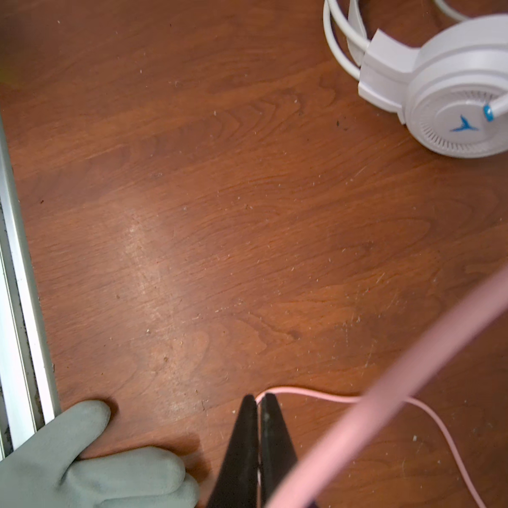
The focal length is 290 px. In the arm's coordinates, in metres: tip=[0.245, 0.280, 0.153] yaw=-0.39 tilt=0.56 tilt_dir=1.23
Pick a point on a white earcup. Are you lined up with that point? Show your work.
White earcup: pixel (493, 53)
Going straight down, the gripper lands at: (260, 328)
Offset right in the picture ≈ 0.135 m
Offset up in the picture ≈ 0.158 m
Picture right, in the arm's axes = (cos(yaw), sin(yaw)) = (cos(-0.39), sin(-0.39)) = (0.925, -0.380)
Picture up, in the arm's axes = (-sin(yaw), cos(yaw)) = (0.380, 0.925)
Move = offset right × picture right + offset up × picture up = 0.135 × (0.925, -0.380) + 0.158 × (0.380, 0.925) = (0.185, 0.095) m
New position = tip + move = (0.245, 0.280) + (0.185, 0.095) = (0.430, 0.375) m
Length of the move = √(0.185² + 0.095²) = 0.208 m
Lined up (within 0.02 m)? 0.208 ≥ 0.02, so no
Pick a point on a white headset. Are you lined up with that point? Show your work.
White headset: pixel (474, 90)
Going straight down, the gripper lands at: (260, 328)
Offset right in the picture ≈ 0.133 m
Offset up in the picture ≈ 0.147 m
Picture right, in the arm's axes = (cos(yaw), sin(yaw)) = (cos(-0.39), sin(-0.39)) = (0.925, -0.380)
Picture up, in the arm's axes = (-sin(yaw), cos(yaw)) = (0.380, 0.925)
Move = offset right × picture right + offset up × picture up = 0.133 × (0.925, -0.380) + 0.147 × (0.380, 0.925) = (0.179, 0.085) m
New position = tip + move = (0.245, 0.280) + (0.179, 0.085) = (0.424, 0.365) m
Length of the move = √(0.179² + 0.085²) = 0.198 m
Lined up (within 0.02 m)? 0.198 ≥ 0.02, so no
